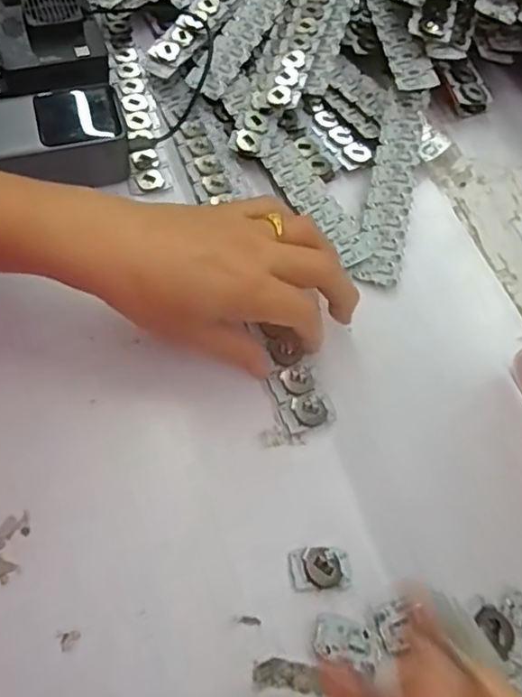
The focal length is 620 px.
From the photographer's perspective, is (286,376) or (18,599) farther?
(286,376)

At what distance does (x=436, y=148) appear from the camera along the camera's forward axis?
0.450 m

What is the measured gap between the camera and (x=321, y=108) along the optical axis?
0.460 m

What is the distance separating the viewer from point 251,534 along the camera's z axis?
34.6 centimetres

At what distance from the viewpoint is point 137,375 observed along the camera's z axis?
0.368m

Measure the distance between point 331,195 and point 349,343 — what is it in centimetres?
10.9

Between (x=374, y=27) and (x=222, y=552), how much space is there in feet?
1.296

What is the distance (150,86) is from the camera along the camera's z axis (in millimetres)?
450

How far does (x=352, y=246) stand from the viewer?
0.412 m

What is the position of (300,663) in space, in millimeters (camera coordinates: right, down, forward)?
(15, 139, 328)

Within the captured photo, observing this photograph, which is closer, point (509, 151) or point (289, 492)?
point (289, 492)

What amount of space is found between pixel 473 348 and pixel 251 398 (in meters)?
0.145

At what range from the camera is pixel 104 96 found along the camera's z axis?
38.7 centimetres

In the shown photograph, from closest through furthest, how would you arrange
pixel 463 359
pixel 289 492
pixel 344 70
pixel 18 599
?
pixel 18 599
pixel 289 492
pixel 463 359
pixel 344 70

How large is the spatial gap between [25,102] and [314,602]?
33.6cm

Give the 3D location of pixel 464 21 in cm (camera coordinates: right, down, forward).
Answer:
(15.6, -25.4, 45.1)

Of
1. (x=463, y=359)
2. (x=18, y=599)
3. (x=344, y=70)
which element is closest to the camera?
(x=18, y=599)

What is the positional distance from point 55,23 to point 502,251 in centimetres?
35.8

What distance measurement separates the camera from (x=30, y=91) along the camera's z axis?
1.251ft

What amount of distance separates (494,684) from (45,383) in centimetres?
25.0

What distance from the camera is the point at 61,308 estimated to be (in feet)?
1.238

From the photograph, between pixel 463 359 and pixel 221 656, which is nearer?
pixel 221 656

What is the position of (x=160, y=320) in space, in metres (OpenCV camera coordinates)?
(-0.053, -0.018, 0.319)
